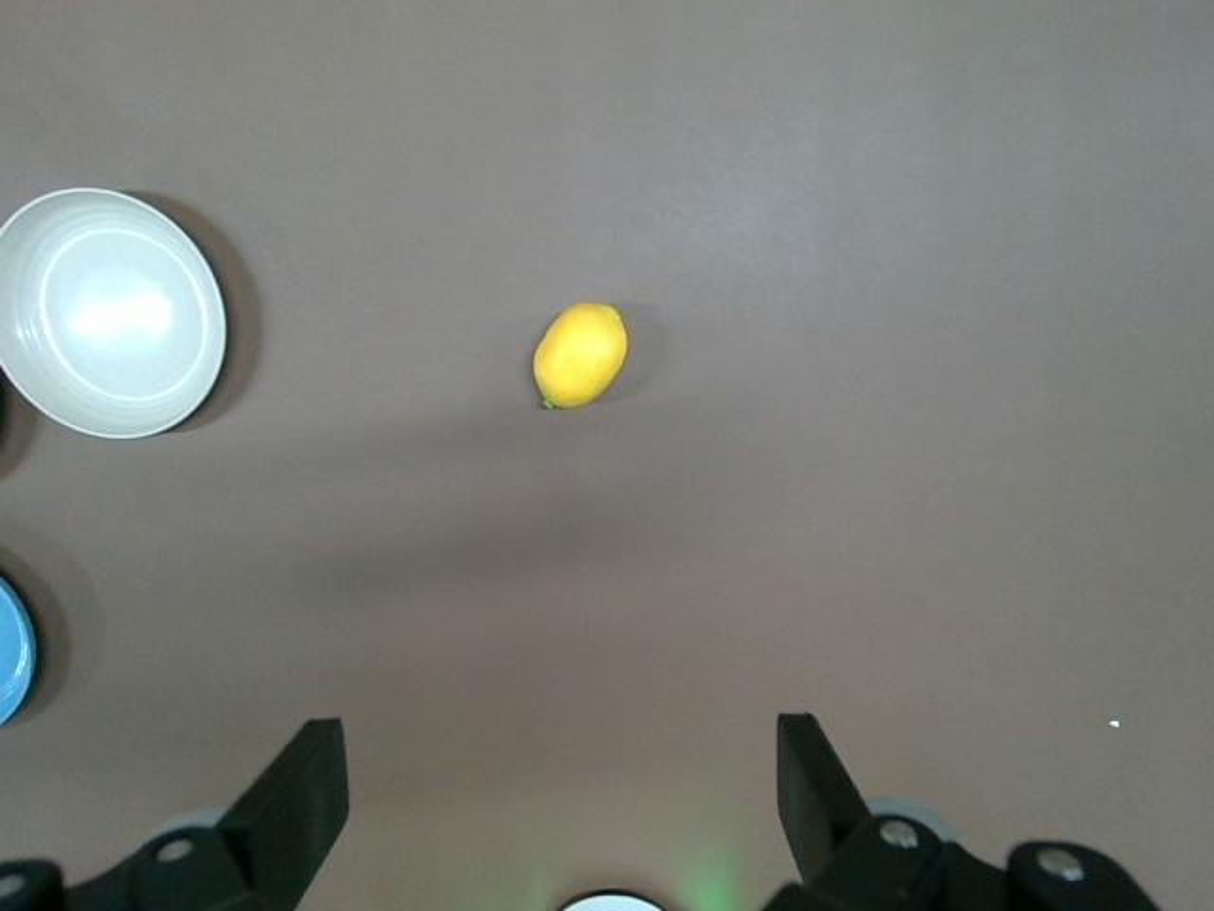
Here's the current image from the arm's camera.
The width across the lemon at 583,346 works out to 8 cm.
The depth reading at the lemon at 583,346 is 55 cm.
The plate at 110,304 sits 60 cm from the camera.
